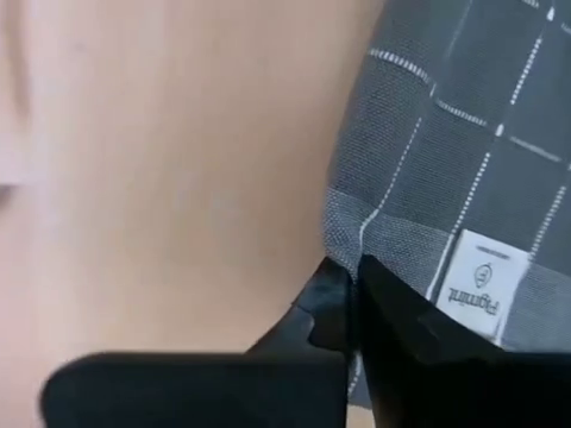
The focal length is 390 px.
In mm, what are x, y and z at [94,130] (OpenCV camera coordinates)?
(-56, -25, 118)

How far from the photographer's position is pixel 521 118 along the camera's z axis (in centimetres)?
12.0

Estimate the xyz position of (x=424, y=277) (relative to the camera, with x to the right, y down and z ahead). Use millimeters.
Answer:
(47, 21, 126)

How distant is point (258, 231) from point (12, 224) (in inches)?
2.96

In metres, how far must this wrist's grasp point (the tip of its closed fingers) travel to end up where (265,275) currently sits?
0.031

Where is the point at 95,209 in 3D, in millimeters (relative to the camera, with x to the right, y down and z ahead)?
(-58, -1, 123)

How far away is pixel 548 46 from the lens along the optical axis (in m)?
0.115

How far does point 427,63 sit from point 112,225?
10.8 centimetres

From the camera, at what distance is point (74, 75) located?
0.379 feet

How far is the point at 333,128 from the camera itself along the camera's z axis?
0.385ft

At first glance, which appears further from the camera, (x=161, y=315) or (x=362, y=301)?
(x=161, y=315)

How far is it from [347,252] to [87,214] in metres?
0.081

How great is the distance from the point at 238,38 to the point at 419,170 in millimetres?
68

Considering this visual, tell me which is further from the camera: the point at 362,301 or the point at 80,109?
the point at 80,109

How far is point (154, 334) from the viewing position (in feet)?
0.426

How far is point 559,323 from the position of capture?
134 mm

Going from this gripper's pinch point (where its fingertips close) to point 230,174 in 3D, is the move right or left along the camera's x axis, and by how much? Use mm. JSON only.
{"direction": "left", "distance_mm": 36}

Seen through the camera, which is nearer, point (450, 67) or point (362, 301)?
point (362, 301)

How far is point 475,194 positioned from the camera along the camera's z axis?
12.4 centimetres

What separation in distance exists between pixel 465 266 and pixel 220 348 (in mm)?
88

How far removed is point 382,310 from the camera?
7.3 centimetres

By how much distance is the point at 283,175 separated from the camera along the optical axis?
0.120 m

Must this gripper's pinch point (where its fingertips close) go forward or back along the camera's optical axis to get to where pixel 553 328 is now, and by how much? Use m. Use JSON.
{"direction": "forward", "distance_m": 0.026}

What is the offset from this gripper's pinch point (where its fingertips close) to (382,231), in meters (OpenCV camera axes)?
(0.012, -0.014, 0.012)

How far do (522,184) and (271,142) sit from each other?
3.37 inches
